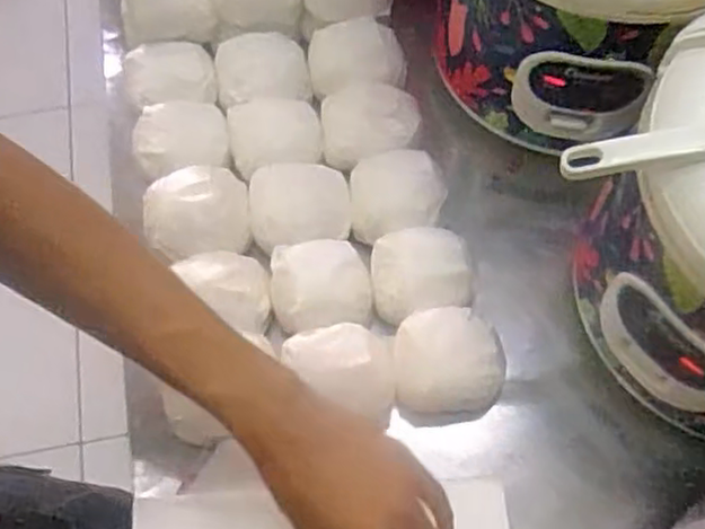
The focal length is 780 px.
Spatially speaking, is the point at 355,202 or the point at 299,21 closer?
the point at 355,202

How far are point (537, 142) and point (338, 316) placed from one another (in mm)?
228

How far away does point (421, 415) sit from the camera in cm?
59.9

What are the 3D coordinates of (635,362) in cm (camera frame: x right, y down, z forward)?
(19.7, 6.8, 54.4)

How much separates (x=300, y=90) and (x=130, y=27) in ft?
0.550

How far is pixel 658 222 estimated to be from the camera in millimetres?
457

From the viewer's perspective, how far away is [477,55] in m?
0.624

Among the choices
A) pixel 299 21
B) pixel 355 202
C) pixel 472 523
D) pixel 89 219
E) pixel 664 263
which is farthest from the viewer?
pixel 299 21

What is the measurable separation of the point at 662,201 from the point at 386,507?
0.770 ft

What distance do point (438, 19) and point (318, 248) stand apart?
0.734 ft

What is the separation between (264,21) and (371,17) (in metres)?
0.098

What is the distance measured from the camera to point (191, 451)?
1.914 ft

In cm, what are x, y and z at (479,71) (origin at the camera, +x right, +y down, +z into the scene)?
(10.4, -15.7, 63.3)

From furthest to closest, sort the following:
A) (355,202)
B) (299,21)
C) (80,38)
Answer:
(80,38)
(299,21)
(355,202)

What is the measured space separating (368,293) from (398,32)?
25.5 cm

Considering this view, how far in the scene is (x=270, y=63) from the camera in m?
0.701

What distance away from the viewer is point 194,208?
0.638 metres

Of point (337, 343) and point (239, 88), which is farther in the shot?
point (239, 88)

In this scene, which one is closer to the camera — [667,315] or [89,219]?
[89,219]

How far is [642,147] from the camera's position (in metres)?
0.436

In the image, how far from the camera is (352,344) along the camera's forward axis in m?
0.583

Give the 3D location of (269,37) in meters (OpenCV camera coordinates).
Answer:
(-0.076, -0.206, 0.700)

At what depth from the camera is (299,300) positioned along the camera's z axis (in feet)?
1.960
